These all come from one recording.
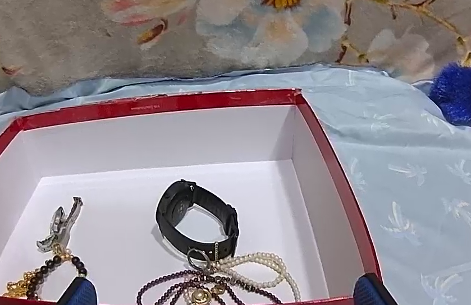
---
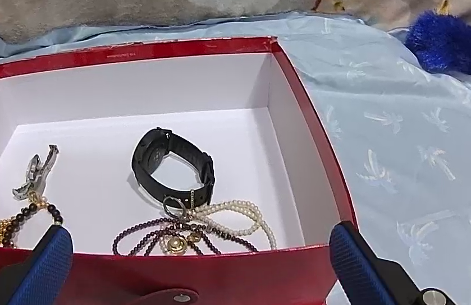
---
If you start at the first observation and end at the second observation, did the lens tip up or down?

down

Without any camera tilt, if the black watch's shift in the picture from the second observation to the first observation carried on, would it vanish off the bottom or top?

bottom

